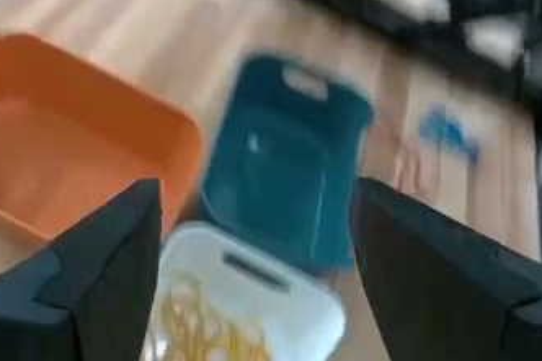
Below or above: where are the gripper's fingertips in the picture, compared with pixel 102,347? above
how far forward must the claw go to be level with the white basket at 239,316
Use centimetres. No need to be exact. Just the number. 25
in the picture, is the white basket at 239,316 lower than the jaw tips yes
